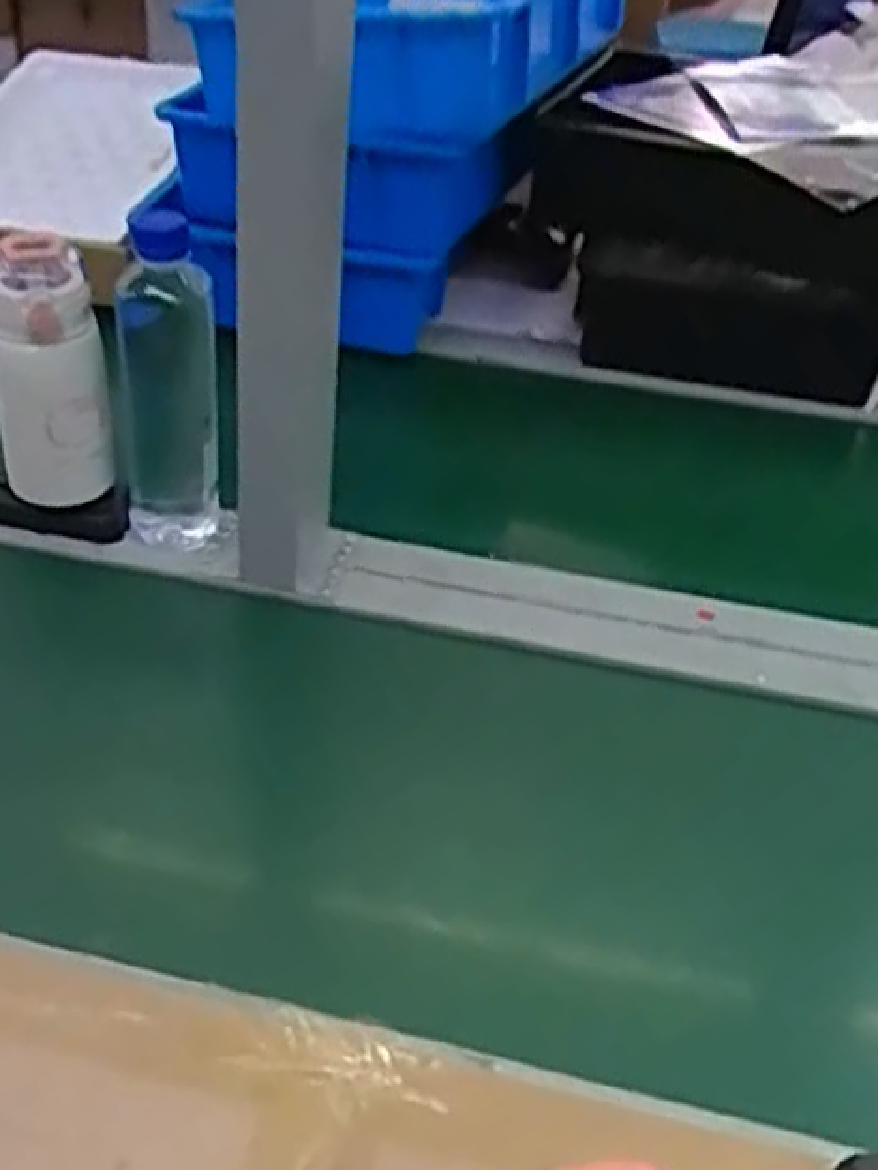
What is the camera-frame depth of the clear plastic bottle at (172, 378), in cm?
75.0
